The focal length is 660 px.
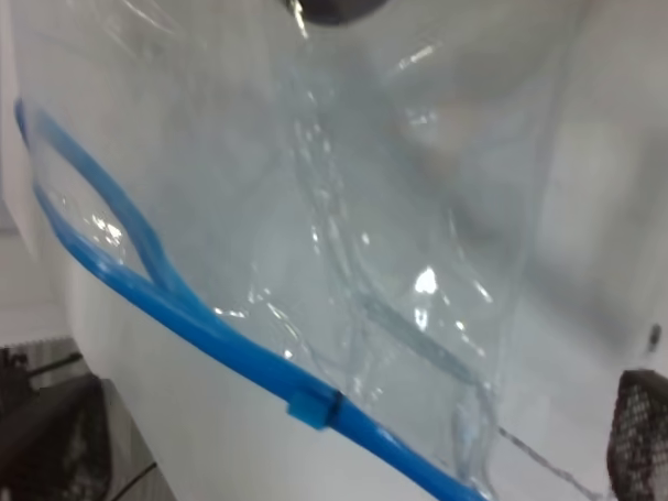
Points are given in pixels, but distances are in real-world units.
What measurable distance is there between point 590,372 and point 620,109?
6.2 cm

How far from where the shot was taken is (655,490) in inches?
4.13

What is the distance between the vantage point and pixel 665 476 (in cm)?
10.2

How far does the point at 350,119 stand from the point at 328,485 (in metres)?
0.14

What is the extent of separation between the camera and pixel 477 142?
18.5 centimetres

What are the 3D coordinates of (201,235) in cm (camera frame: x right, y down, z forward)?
(-6.8, -0.8, 34.2)

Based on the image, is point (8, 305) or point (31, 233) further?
point (8, 305)

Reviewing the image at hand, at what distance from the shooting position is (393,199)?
0.711ft

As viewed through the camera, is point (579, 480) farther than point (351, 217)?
No

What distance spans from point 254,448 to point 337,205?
0.455 feet

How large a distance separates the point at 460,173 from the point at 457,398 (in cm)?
6.7

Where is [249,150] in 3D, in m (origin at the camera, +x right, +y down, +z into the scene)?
(-0.038, -0.045, 0.295)

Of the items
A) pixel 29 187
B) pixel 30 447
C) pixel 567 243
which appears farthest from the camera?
pixel 29 187

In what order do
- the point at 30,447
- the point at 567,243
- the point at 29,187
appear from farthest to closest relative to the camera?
1. the point at 29,187
2. the point at 567,243
3. the point at 30,447

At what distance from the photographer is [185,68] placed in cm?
34.6

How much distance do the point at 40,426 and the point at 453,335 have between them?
128mm

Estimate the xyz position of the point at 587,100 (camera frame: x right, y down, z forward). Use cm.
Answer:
(5.9, -3.5, 15.5)

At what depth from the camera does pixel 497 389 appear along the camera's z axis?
185 mm

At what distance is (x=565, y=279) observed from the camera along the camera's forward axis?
0.538 feet

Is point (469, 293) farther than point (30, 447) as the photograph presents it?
Yes

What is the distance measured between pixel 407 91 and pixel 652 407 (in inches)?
5.10

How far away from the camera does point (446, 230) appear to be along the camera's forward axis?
0.648ft

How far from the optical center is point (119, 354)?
1.584 ft
